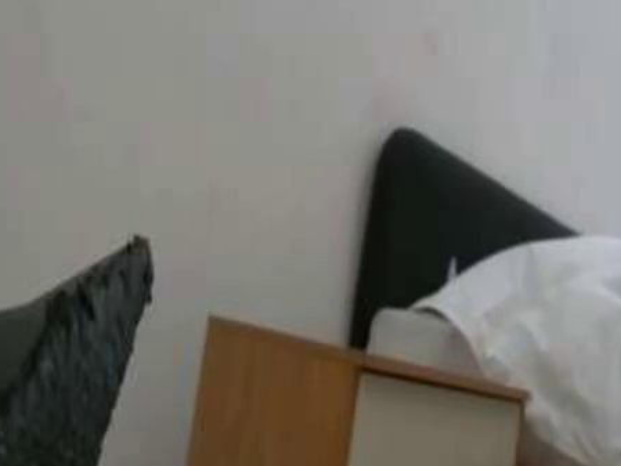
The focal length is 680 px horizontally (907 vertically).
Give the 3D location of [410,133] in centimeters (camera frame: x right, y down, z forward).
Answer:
(22.7, -16.7, 150.2)

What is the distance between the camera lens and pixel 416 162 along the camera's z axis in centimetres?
150.5

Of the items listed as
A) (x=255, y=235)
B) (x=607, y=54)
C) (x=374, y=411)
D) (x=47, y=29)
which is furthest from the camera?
(x=607, y=54)

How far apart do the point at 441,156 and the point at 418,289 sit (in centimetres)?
24.1

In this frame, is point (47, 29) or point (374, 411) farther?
point (47, 29)

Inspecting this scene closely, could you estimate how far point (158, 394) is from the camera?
119.1 cm

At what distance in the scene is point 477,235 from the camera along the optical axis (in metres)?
1.62

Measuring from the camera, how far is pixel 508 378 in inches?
42.26

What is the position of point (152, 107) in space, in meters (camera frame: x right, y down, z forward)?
(-0.259, -0.158, 1.164)

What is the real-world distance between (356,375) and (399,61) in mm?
878

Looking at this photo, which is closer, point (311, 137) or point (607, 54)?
point (311, 137)

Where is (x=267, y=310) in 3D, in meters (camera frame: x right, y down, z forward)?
(-0.079, 0.114, 1.321)

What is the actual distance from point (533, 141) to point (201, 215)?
3.458 feet

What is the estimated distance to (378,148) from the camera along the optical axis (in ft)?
4.91

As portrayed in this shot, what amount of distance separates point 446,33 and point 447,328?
0.70 m

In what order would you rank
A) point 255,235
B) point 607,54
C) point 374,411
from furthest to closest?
point 607,54
point 255,235
point 374,411

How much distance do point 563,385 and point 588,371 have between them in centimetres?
4.2

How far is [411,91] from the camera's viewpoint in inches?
61.16

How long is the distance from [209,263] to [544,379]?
0.61 m

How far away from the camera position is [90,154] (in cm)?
109.9

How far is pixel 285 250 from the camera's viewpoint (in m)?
1.35

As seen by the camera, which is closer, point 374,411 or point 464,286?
point 374,411

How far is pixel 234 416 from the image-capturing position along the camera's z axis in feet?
2.99
